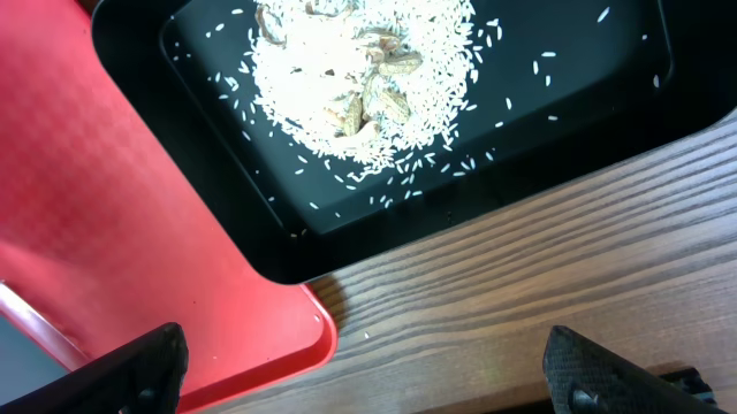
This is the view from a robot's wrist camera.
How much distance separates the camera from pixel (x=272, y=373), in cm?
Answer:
33 centimetres
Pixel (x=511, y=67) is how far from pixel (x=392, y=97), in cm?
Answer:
7 centimetres
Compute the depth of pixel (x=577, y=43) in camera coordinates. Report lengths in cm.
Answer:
19 centimetres
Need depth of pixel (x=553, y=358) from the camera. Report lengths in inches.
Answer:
4 inches
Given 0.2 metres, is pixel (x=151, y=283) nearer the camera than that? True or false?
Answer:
False
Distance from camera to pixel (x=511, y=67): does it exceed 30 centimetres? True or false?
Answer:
False
